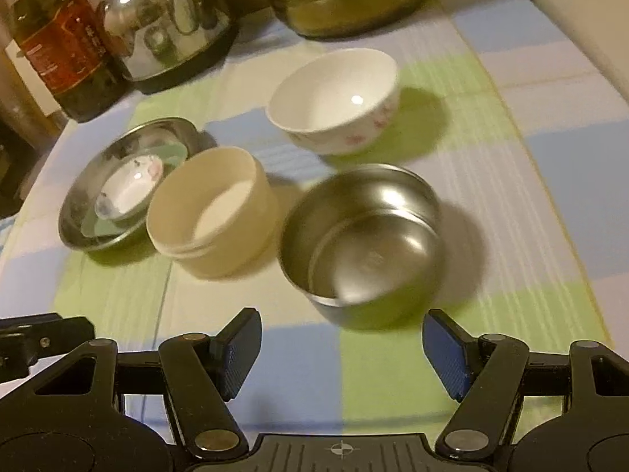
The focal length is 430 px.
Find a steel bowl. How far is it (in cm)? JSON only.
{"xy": [361, 243], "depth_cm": 33.1}
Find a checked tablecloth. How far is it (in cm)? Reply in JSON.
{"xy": [542, 164], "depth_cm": 32.3}
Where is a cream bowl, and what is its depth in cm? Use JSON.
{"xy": [212, 211], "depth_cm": 41.7}
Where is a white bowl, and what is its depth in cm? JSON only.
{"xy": [333, 101], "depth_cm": 41.5}
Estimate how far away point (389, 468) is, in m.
0.051
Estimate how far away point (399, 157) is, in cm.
38.0
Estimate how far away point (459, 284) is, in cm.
28.4
